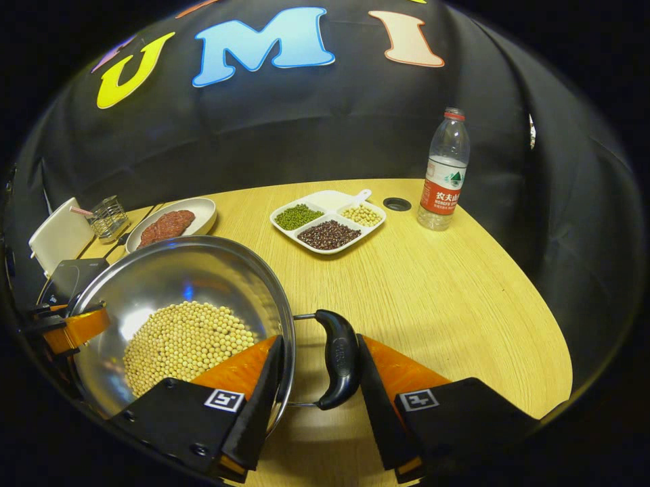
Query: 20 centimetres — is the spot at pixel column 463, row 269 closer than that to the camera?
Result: no
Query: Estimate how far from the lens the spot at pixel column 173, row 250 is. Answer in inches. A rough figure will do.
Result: 8 inches
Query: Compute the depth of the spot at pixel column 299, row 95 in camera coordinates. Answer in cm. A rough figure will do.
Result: 39 centimetres
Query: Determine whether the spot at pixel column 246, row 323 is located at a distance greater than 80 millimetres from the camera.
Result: yes
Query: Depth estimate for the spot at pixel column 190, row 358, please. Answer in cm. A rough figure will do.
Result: 15 centimetres
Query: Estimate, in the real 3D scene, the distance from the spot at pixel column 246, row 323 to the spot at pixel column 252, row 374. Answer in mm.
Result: 99 millimetres
